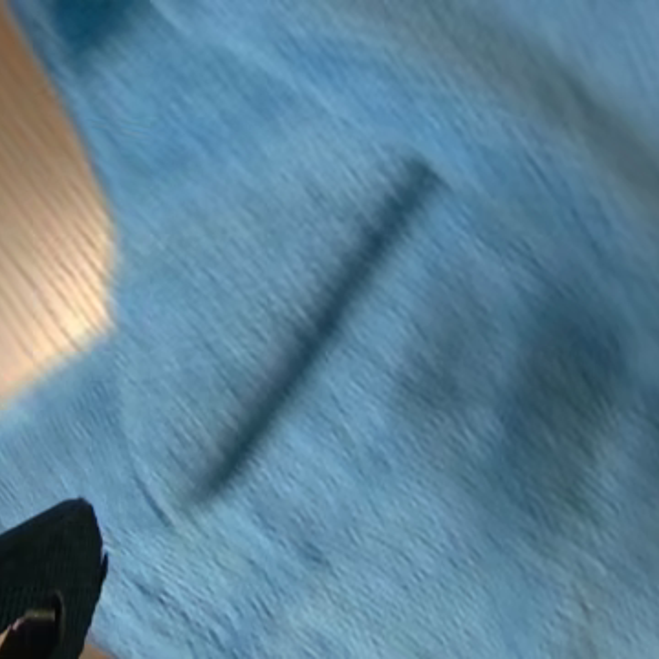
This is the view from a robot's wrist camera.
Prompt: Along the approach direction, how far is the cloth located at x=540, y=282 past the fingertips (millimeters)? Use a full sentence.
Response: The axial distance from the jaws to the cloth located at x=540, y=282 is 79 mm.

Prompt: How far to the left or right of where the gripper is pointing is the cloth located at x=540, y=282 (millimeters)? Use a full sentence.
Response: Seen from the wrist camera, the cloth located at x=540, y=282 is offset from the fingertips by 43 mm to the right.

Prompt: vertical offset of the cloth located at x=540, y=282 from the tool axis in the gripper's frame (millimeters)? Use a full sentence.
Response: According to the wrist camera, the cloth located at x=540, y=282 sits relative to the claw's center line at 16 mm up.

